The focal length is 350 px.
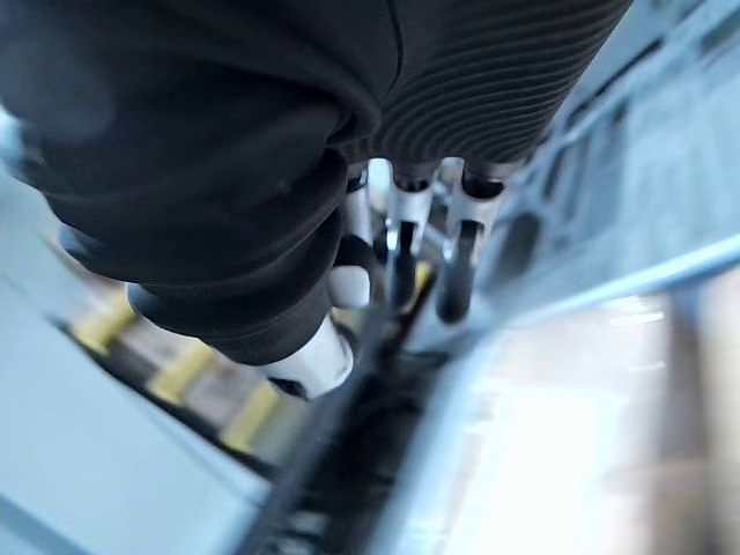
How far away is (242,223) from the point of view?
0.056 metres

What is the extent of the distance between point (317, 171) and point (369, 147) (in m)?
0.025

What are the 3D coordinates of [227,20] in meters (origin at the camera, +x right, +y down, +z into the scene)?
(-0.015, -0.031, 0.039)

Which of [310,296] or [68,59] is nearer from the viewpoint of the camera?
[68,59]

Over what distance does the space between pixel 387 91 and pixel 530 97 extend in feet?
0.089

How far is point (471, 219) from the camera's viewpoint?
126 millimetres

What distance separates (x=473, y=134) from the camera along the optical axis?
76mm

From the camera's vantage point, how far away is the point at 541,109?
0.069 meters

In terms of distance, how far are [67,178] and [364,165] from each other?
2.93 inches

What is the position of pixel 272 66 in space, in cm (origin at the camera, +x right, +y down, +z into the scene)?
(-1.1, -2.9, 4.5)

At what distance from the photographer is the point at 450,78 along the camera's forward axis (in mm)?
60

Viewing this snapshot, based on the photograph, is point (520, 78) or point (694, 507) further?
point (694, 507)

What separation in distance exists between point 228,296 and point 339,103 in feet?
0.131

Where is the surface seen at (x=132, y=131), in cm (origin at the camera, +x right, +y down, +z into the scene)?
(-2.8, -2.0, 4.3)

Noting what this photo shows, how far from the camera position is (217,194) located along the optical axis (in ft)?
0.171

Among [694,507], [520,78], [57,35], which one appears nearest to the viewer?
[57,35]

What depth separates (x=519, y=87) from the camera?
62 mm

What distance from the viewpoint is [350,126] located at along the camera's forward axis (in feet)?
0.210

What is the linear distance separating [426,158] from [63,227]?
2.96 inches

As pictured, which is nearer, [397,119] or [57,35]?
[57,35]

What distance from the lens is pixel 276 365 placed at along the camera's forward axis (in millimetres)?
89

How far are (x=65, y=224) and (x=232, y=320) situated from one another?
0.031 metres

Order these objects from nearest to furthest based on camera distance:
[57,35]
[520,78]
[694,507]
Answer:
[57,35] → [520,78] → [694,507]
